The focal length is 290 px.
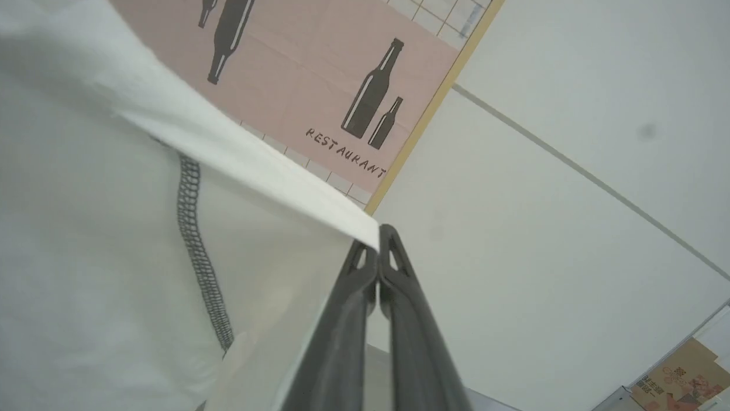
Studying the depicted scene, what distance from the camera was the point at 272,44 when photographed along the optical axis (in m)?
0.508

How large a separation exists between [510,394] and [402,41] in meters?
1.205

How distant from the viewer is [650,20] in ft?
1.865

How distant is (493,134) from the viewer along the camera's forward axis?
2.269ft

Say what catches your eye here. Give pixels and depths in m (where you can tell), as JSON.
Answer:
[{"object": "cardboard box", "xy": [677, 374]}, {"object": "pale wall", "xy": [548, 228], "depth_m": 0.781}, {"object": "T-shirt", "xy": [81, 258]}]

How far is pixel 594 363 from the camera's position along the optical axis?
96.0cm

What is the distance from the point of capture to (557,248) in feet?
2.637

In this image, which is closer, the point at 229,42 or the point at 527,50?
the point at 229,42

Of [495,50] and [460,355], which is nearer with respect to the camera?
[495,50]

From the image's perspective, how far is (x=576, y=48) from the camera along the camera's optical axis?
59.4cm

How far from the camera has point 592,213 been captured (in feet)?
2.489

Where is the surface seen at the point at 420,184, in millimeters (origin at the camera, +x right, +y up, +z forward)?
(144, 54, 750)

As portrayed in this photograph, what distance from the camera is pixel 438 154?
72.1 centimetres

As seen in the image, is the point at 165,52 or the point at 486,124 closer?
the point at 165,52

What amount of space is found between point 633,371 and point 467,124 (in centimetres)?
109.6

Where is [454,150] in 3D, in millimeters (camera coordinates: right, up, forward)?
(224, 135, 716)

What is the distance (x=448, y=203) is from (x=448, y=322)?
409 millimetres

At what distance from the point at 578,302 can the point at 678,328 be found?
0.404 metres
